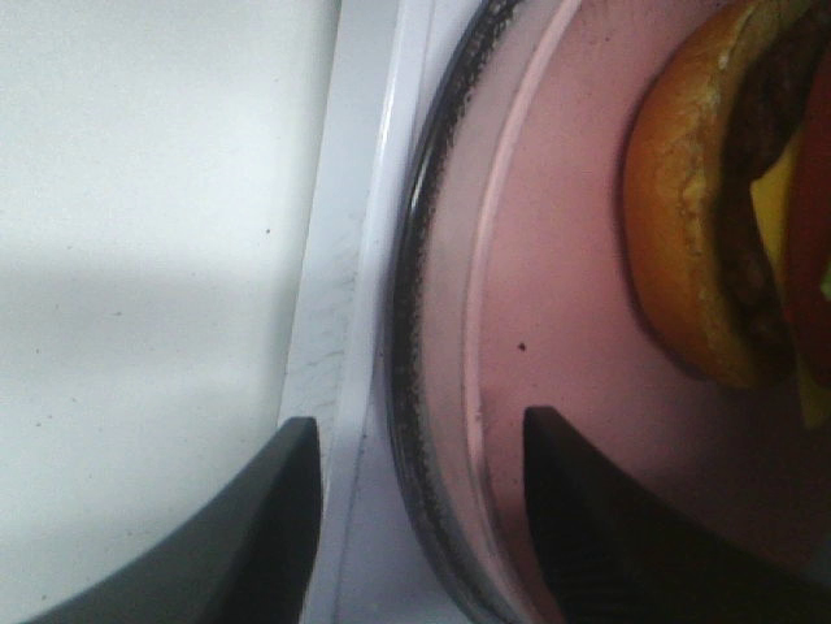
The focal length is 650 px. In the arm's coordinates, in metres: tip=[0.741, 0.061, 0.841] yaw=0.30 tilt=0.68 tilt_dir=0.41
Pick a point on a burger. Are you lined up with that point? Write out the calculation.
Burger: at (729, 163)
Going straight down, the gripper lands at: (236, 341)
Gap right in the image ≈ 0.077 m
Gap up in the image ≈ 0.050 m
Image right, in the arm's axes = (cos(yaw), sin(yaw)) = (cos(0.30), sin(0.30)) = (0.955, 0.296)
Image up, in the arm's axes = (-sin(yaw), cos(yaw)) = (-0.296, 0.955)
Move = gap right · image right + gap up · image up = 0.077 · (0.955, 0.296) + 0.050 · (-0.296, 0.955) = (0.059, 0.071) m
New position = tip + move = (0.741, 0.061) + (0.059, 0.071) = (0.800, 0.132) m
Length of the move = √(0.059² + 0.071²) = 0.092 m
Lined up (within 0.02 m)? 0.092 ≥ 0.02, so no
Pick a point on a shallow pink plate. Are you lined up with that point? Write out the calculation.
Shallow pink plate: at (535, 198)
Going straight down, the gripper lands at: (236, 341)
Gap right in the image ≈ 0.051 m
Gap up in the image ≈ 0.041 m
Image right, in the arm's axes = (cos(yaw), sin(yaw)) = (cos(0.30), sin(0.30)) = (0.955, 0.296)
Image up, in the arm's axes = (-sin(yaw), cos(yaw)) = (-0.296, 0.955)
Move = gap right · image right + gap up · image up = 0.051 · (0.955, 0.296) + 0.041 · (-0.296, 0.955) = (0.037, 0.054) m
New position = tip + move = (0.741, 0.061) + (0.037, 0.054) = (0.778, 0.115) m
Length of the move = √(0.037² + 0.054²) = 0.065 m
Lined up (within 0.02 m)? 0.065 ≥ 0.02, so no
